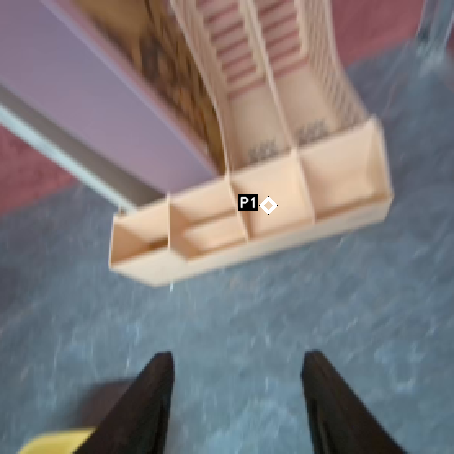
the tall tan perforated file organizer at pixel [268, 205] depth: 332 mm
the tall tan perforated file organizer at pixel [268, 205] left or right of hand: Right
